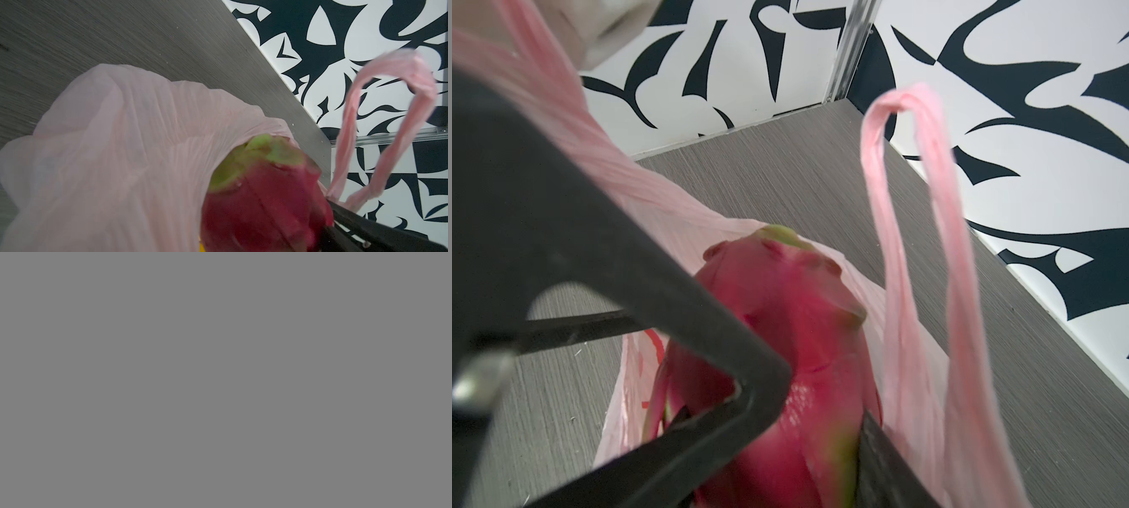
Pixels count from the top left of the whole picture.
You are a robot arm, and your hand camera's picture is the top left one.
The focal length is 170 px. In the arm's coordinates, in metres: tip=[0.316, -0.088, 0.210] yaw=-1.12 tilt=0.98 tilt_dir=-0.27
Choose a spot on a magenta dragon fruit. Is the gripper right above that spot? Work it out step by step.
Magenta dragon fruit: pixel (261, 218)
Going straight down, the gripper lands at: (236, 238)
Offset right in the image ≈ -0.004 m
Offset up in the image ≈ 0.013 m
Image right, in the arm's axes = (cos(yaw), sin(yaw)) = (cos(-1.12), sin(-1.12)) = (0.436, -0.900)
Image up, in the arm's axes = (-sin(yaw), cos(yaw)) = (0.900, 0.436)
Move = offset right × image right + offset up × image up = -0.004 × (0.436, -0.900) + 0.013 × (0.900, 0.436) = (0.010, 0.009) m
New position = tip + move = (0.316, -0.088) + (0.010, 0.009) = (0.326, -0.079) m
Length of the move = √(0.010² + 0.009²) = 0.013 m
Lined up (within 0.02 m)? 0.013 < 0.02, so yes
